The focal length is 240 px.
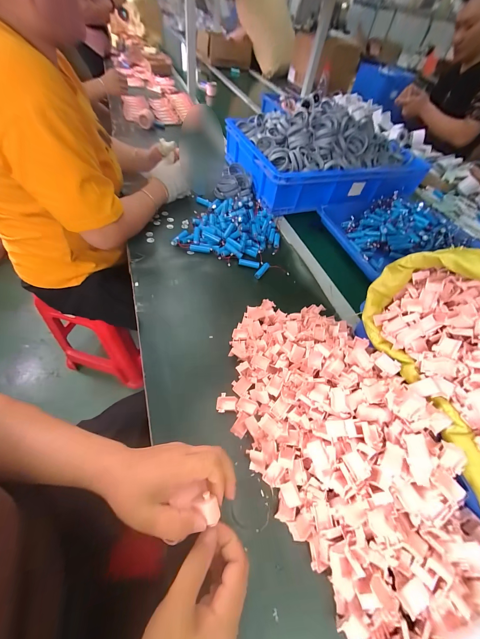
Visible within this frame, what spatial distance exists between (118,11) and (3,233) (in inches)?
83.68

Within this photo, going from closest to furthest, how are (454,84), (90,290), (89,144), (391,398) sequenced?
(391,398), (89,144), (90,290), (454,84)

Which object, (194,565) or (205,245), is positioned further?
(205,245)

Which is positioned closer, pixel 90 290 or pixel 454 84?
pixel 90 290

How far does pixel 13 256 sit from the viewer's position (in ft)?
1.973

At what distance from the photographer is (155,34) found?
6.153 ft

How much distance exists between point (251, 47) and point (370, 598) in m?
2.496

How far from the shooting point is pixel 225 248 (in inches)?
22.78

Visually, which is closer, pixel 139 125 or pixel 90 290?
pixel 90 290

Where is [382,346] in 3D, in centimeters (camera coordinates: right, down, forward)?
(21.6, 4.0, 36.3)

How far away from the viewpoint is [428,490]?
27.2 centimetres

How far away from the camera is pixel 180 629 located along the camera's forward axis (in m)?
0.192

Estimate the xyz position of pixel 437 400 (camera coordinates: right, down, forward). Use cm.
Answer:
(25.5, 10.5, 31.0)

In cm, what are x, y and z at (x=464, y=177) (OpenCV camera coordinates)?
(88.9, -56.2, 94.7)

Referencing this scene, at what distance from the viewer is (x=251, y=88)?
185.4 cm

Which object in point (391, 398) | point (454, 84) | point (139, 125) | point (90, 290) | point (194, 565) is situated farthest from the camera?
point (454, 84)

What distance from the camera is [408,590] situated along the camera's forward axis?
0.260m

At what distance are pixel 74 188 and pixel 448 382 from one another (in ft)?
2.150

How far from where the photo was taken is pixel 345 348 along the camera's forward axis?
0.387 metres

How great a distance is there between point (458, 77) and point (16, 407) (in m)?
2.090

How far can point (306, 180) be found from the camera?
2.109 feet

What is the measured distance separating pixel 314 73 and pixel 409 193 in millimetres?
1439

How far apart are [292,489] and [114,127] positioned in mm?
1339
